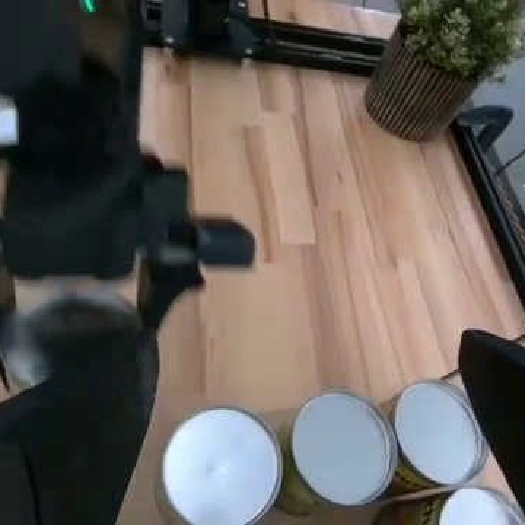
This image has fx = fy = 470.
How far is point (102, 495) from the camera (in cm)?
7.8
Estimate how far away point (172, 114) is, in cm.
58.1
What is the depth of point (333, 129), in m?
0.643
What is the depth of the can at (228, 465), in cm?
26.4
